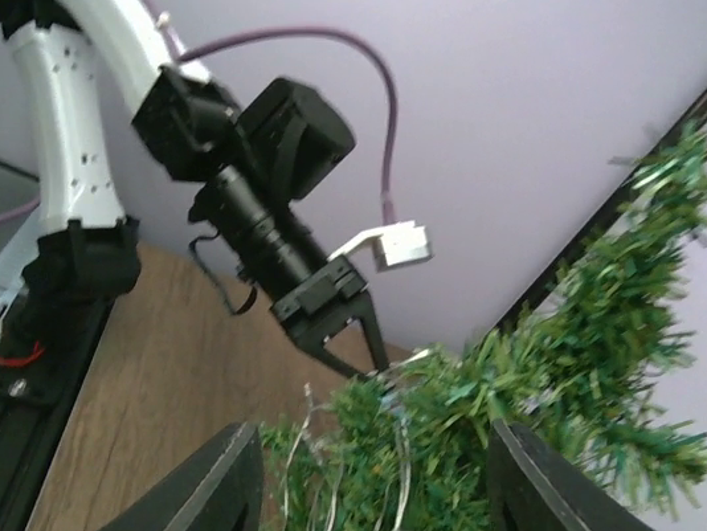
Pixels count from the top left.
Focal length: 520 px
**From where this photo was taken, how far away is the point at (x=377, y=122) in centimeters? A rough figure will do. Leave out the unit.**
81

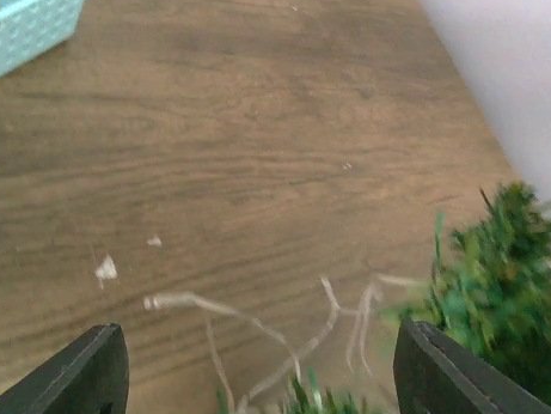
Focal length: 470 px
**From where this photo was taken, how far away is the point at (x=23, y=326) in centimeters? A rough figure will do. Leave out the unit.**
29

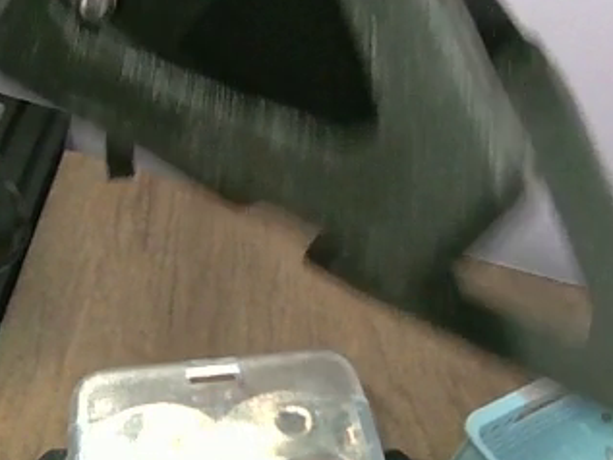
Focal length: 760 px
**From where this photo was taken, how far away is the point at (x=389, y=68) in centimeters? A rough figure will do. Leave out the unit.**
8

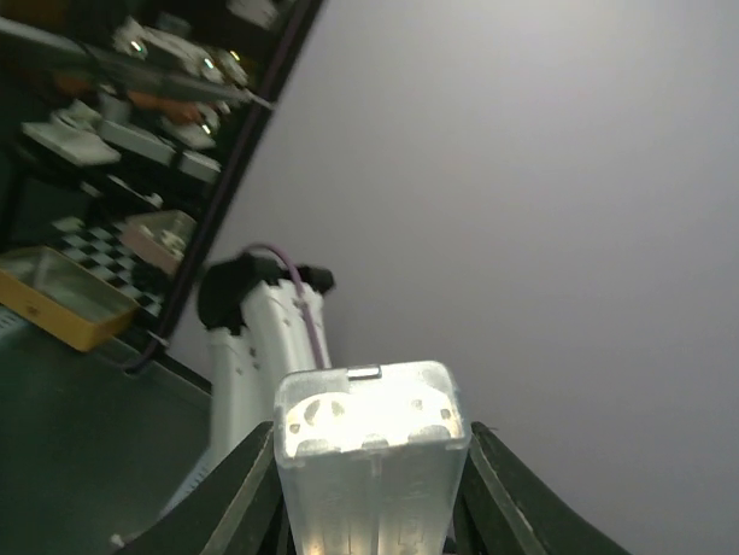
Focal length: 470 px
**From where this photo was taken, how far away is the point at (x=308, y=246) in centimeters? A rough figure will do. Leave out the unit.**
67

